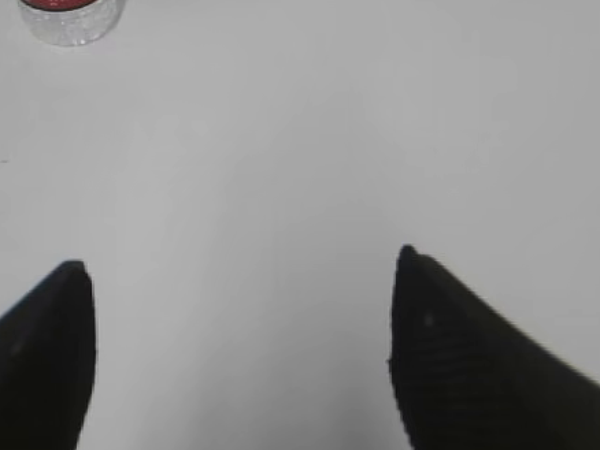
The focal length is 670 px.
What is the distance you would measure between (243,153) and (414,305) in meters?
0.299

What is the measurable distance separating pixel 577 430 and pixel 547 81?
428 millimetres

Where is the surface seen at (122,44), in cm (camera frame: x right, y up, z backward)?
(-12.0, 12.2, -44.0)

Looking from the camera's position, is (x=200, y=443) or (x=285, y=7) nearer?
(x=200, y=443)

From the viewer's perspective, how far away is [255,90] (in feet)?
1.416

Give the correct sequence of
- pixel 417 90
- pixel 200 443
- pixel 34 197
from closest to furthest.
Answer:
pixel 200 443 < pixel 34 197 < pixel 417 90

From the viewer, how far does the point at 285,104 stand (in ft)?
1.405

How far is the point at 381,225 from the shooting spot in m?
0.389

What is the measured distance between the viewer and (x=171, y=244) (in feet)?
1.206

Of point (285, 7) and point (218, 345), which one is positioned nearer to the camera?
point (218, 345)

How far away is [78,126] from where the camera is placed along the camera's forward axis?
0.401m

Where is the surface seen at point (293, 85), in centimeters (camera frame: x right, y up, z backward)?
(-0.4, 9.2, -43.7)

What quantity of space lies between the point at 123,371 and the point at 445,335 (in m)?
0.257

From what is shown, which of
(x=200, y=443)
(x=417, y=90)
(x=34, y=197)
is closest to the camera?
(x=200, y=443)

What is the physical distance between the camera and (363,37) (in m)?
0.468

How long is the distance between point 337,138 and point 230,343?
148 mm

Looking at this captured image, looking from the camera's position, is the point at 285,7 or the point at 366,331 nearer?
the point at 366,331

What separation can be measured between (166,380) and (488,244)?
0.192 metres

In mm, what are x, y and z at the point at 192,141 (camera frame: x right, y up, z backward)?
(-66, 51, -405)

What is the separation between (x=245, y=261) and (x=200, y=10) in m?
0.203

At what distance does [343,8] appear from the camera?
0.481m

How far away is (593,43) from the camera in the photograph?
48.8 centimetres

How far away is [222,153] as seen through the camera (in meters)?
0.402
